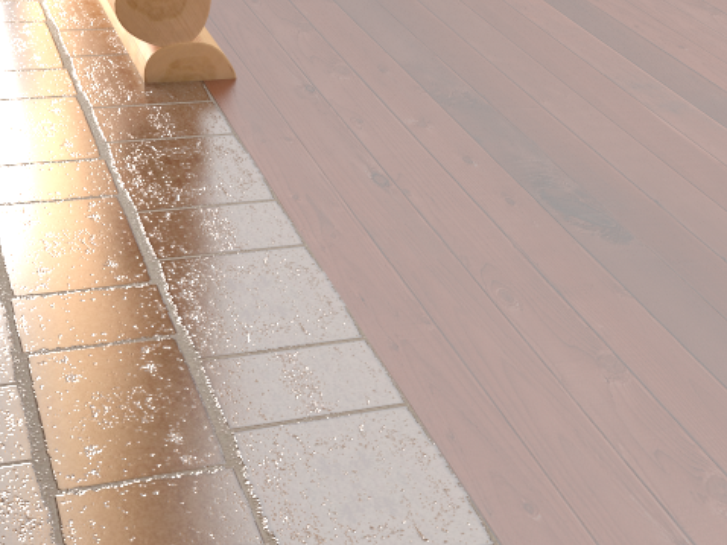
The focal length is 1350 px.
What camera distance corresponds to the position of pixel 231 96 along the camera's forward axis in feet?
15.5

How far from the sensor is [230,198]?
4.00 metres

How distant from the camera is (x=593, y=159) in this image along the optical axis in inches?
174

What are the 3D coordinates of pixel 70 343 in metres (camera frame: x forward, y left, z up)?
(3.25, 0.69, -0.17)

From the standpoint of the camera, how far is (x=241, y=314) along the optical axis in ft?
11.2

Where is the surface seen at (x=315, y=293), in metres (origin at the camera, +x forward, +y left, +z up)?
(3.52, 0.12, -0.05)

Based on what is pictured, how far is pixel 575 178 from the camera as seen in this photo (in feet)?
14.0

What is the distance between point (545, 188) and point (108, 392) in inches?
66.5

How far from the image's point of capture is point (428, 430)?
2996 mm

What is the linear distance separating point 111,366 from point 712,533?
140 centimetres

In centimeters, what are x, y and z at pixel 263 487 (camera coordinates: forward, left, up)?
(279, 20, -44)

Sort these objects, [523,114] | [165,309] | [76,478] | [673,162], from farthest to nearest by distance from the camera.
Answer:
[523,114] → [673,162] → [165,309] → [76,478]

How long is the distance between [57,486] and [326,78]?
252cm

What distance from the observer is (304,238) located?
3798mm

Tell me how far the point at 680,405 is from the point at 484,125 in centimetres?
175

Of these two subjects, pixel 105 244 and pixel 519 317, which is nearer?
pixel 519 317

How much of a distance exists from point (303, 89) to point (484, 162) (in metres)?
0.84

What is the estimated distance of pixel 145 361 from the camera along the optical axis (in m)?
3.19

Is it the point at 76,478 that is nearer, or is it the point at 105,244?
the point at 76,478

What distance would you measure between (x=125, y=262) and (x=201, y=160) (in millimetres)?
707

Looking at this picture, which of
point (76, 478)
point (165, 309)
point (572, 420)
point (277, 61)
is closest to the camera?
point (76, 478)

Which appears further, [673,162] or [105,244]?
[673,162]

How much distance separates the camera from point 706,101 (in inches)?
196
